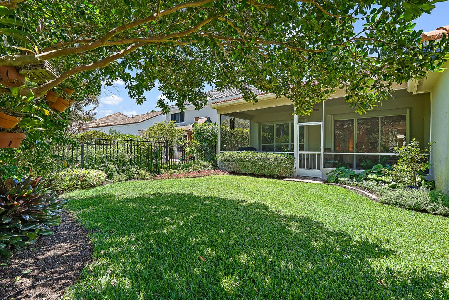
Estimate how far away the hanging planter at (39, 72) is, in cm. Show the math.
Opposite edges: (19, 73), (53, 67)
True size ≈ 31.6 cm
Apparent size = √((53 − 19)² + (73 − 67)²) = 35 px
Focal length ≈ 200 px
Depth = focal length × true size / apparent size = 200 × 31.6 / 35 = 180.6 cm
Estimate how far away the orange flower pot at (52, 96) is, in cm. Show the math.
Opposite edges: (45, 96), (58, 96)
True size ≈ 16.6 cm
Apparent size = 58 − 45 = 13 px
Depth = focal length × true size / apparent size = 200 × 16.6 / 13 = 255.4 cm
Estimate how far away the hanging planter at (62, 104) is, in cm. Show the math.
Opposite edges: (55, 111), (72, 99)
True size ≈ 27.0 cm
Apparent size = √((72 − 55)² + (111 − 99)²) = 21 px
Depth = focal length × true size / apparent size = 200 × 27.0 / 21 = 257.1 cm
